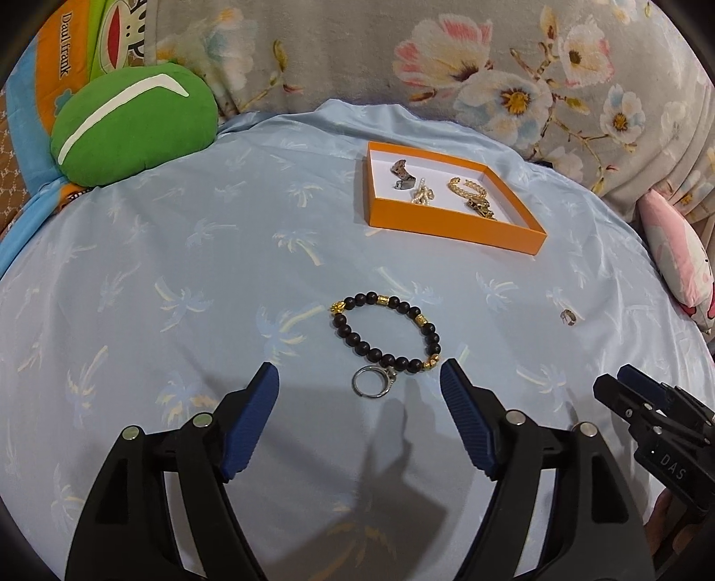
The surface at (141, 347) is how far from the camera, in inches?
The surface at (141, 347) sits about 5.2in away.
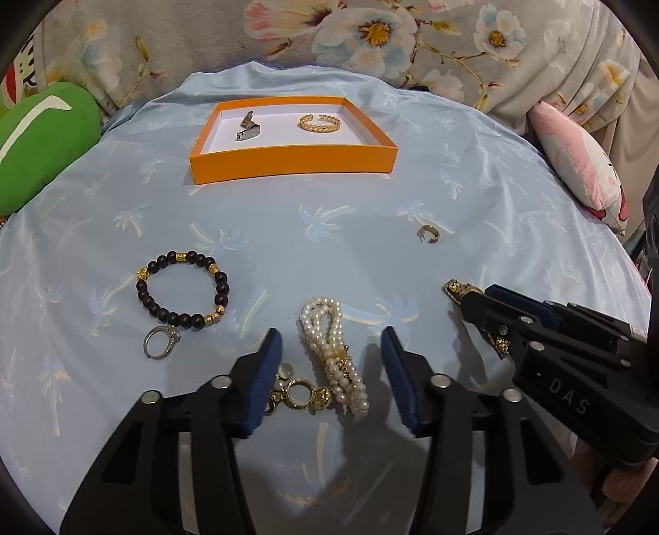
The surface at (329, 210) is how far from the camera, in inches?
The surface at (329, 210) sits about 8.0in away.
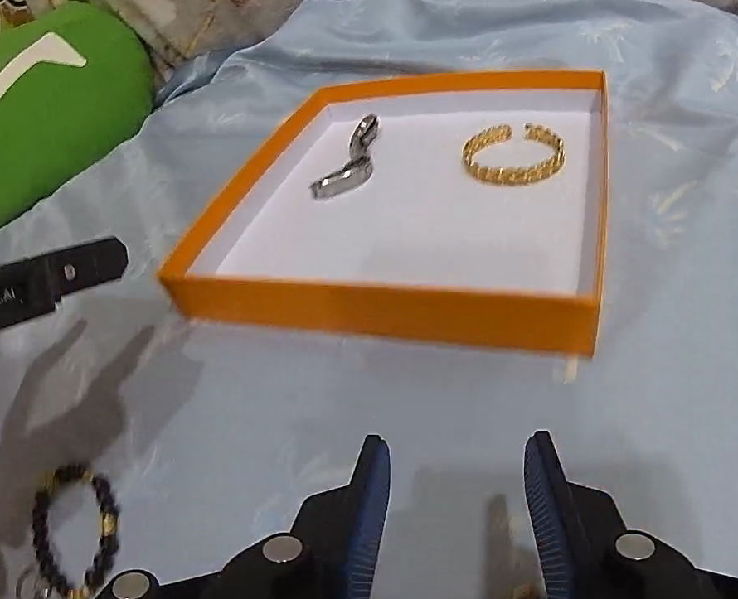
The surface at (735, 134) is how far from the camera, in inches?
The surface at (735, 134) sits about 9.0in away.
